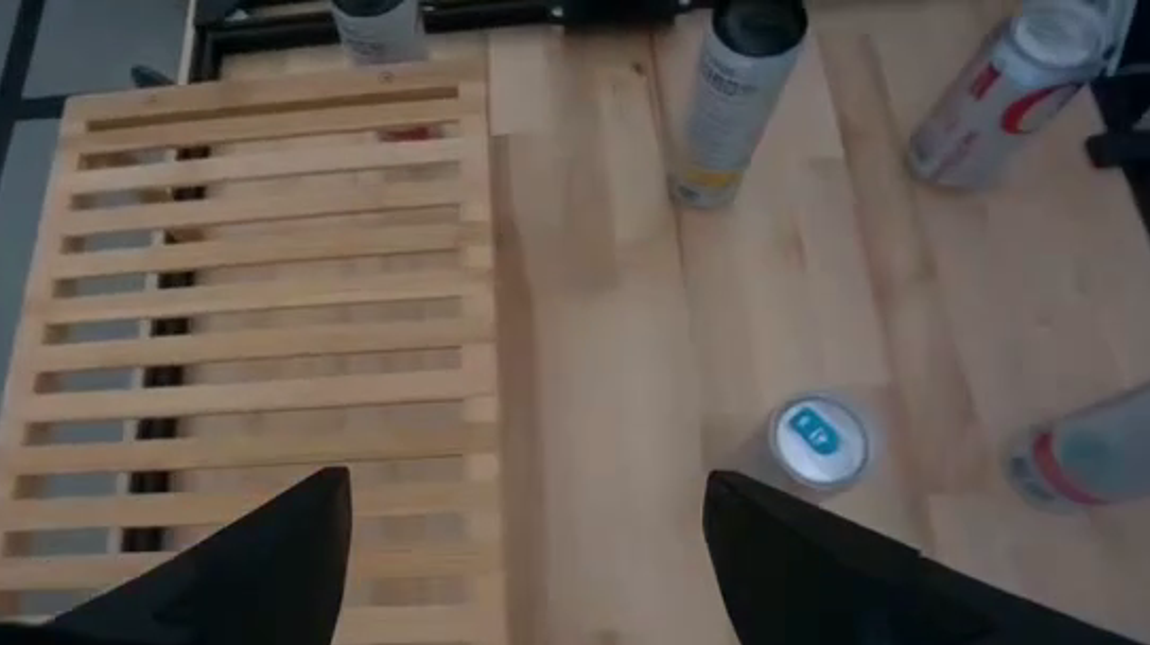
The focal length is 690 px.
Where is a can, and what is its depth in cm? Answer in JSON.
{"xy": [1038, 60], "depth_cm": 41.4}
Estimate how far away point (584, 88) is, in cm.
58.5
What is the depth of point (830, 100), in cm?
56.0
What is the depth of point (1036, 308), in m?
0.488
